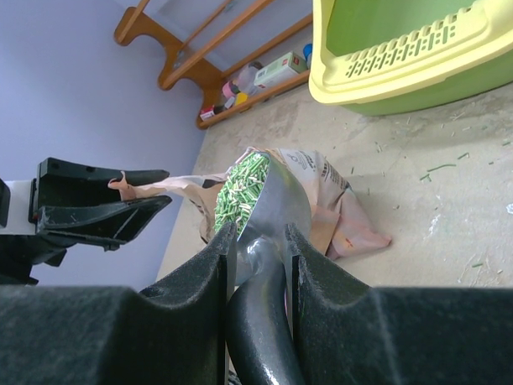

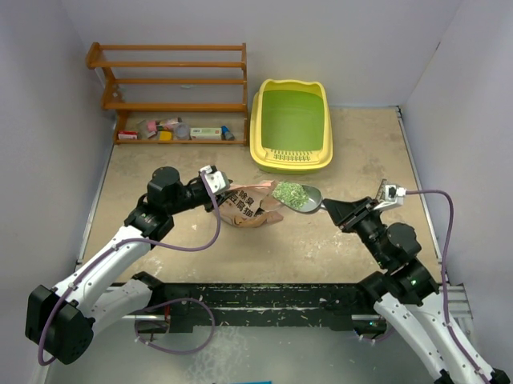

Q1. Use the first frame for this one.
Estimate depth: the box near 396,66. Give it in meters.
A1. The depth of the box near 396,66 is 0.330 m.

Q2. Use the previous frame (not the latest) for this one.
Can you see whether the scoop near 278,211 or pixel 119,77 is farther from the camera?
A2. Of the scoop near 278,211 and pixel 119,77, the one sitting further away is pixel 119,77.

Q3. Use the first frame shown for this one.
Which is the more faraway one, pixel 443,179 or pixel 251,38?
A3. Of pixel 443,179 and pixel 251,38, the one farther from the camera is pixel 251,38.

